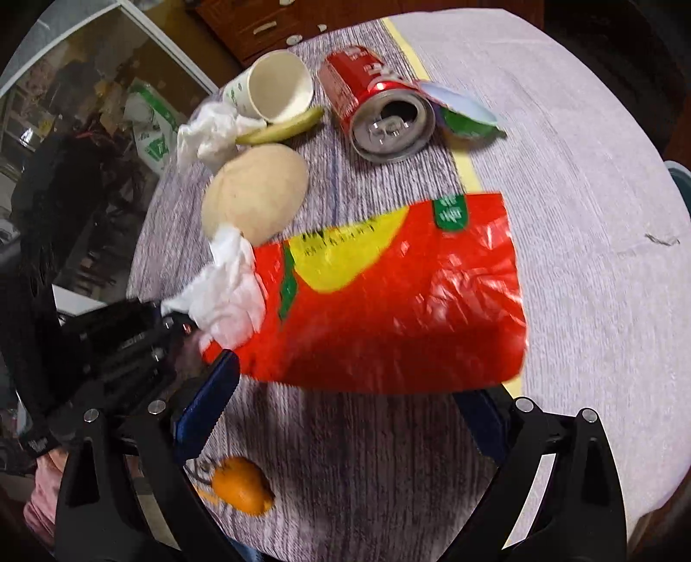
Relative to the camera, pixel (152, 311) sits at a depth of 138 millimetres.
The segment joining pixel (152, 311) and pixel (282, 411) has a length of 104 millimetres.
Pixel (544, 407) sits 87 millimetres from the camera.
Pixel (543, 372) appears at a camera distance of 92 millimetres.
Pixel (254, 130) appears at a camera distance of 175 millimetres.
